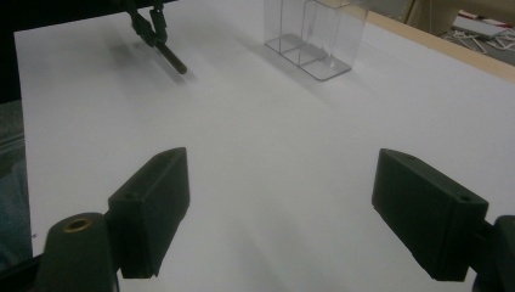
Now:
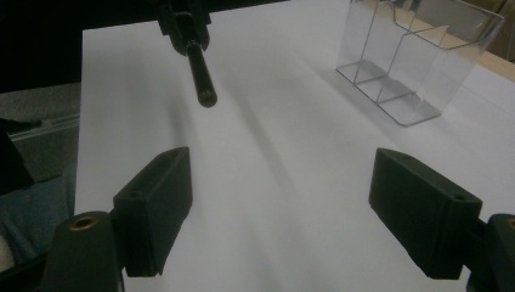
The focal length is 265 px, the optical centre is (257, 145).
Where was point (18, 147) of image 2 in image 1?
out of view
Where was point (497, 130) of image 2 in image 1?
[395, 76]
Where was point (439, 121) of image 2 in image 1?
[350, 74]
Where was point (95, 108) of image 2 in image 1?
[38, 100]
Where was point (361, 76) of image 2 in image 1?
[285, 46]
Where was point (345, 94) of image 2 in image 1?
[273, 62]
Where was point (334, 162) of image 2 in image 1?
[264, 115]
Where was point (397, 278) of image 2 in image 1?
[315, 189]
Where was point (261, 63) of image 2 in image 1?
[198, 46]
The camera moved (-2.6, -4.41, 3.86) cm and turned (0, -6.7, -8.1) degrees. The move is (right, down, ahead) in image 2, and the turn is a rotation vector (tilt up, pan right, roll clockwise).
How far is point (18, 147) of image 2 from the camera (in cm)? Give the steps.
Same point in image 1: out of view, so can't triangulate
Depth ~ 115.5 cm
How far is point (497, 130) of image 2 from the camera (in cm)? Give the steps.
Same point in image 1: (395, 76)
Lens distortion: small
Without the rotation = (395, 76) rotated by (0, 6.7, 8.1) degrees = (446, 95)
Disparity in x = 446 - 497 = -51 px
Pixels from centre = 446 - 257 = 189 px
Depth = (focal length * move right - pixels from centre * move ahead) / disparity = (265 * (-2.6) - 189 * 3.86) / (-51) = (-689 - 729.54) / (-51) = -1418.54 / (-51) = 27.8 cm
